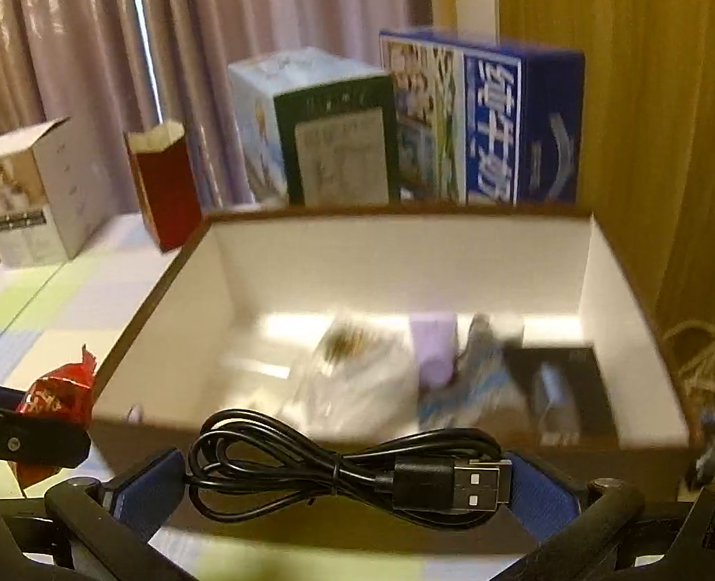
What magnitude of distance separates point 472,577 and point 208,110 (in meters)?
1.464

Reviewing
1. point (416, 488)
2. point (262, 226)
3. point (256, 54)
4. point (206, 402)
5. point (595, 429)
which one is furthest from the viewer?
point (256, 54)

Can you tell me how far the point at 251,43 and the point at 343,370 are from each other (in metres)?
1.246

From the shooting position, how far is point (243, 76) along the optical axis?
579mm

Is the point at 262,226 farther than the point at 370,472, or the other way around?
the point at 262,226

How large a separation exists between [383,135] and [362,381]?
271 millimetres

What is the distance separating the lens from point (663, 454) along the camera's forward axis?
213 mm

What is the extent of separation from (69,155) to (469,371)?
626 millimetres

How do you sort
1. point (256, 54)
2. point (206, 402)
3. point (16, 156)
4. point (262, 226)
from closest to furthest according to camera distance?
point (206, 402), point (262, 226), point (16, 156), point (256, 54)

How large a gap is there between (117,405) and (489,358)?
0.248 metres

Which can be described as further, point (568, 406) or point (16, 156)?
point (16, 156)

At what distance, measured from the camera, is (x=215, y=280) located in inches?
18.29

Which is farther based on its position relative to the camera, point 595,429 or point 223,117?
point 223,117

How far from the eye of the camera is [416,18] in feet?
4.210

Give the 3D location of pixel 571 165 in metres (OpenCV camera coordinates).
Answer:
(0.227, -0.135, 0.512)

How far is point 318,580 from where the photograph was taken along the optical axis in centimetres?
28.8

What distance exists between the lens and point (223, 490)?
0.424ft

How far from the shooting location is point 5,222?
0.617 m

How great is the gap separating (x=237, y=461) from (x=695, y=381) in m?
0.881

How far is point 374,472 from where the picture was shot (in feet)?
0.421

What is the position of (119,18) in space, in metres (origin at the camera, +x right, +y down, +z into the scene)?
(-0.687, -0.816, 1.270)

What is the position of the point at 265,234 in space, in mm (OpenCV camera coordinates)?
(-81, -50, 456)

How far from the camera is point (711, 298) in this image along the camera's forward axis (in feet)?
2.534
